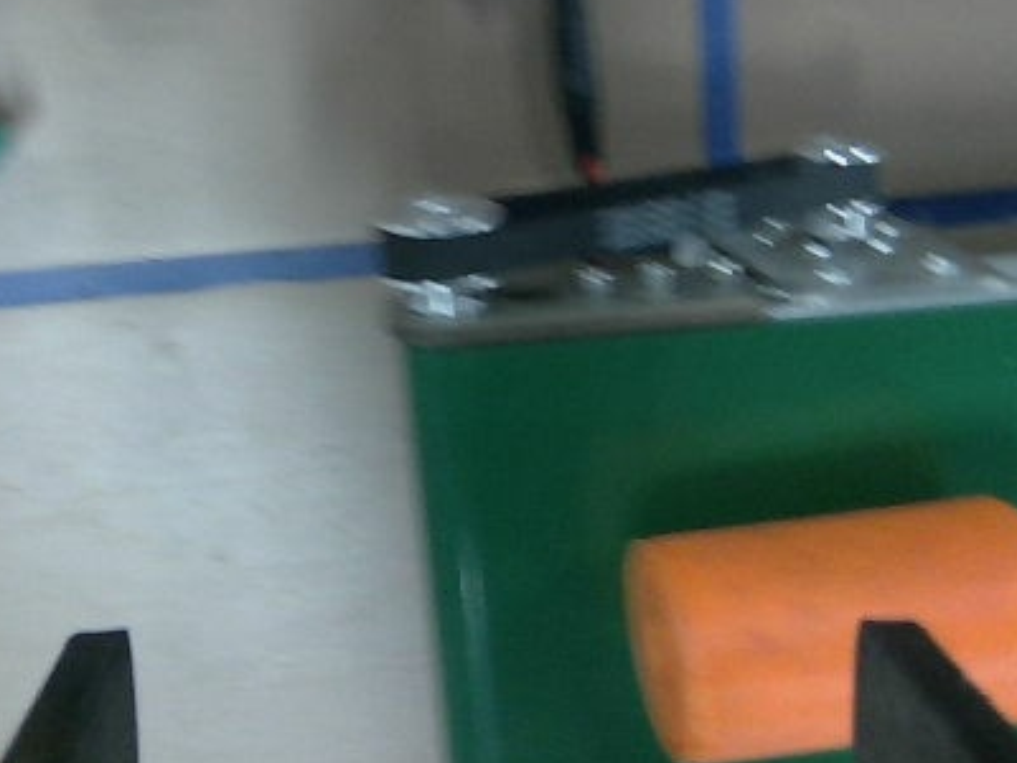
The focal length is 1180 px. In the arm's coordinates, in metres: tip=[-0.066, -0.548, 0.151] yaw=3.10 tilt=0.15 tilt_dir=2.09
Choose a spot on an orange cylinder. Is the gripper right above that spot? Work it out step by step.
Orange cylinder: pixel (746, 616)
Going straight down, the gripper lands at: (415, 384)
Error right in the image ≈ 0.065 m
Error up in the image ≈ -0.042 m
Image right, in the arm's axes = (cos(yaw), sin(yaw)) = (cos(3.10), sin(3.10)) = (-0.999, 0.042)
Image up, in the arm's axes = (-sin(yaw), cos(yaw)) = (-0.042, -0.999)
Move = error right × image right + error up × image up = 0.065 × (-0.999, 0.042) + (-0.042) × (-0.042, -0.999) = (-0.063, 0.045) m
New position = tip + move = (-0.066, -0.548) + (-0.063, 0.045) = (-0.129, -0.503) m
Distance to move = √((-0.063)² + 0.045²) = 0.077 m
Lined up (within 0.02 m)? 0.077 ≥ 0.02, so no
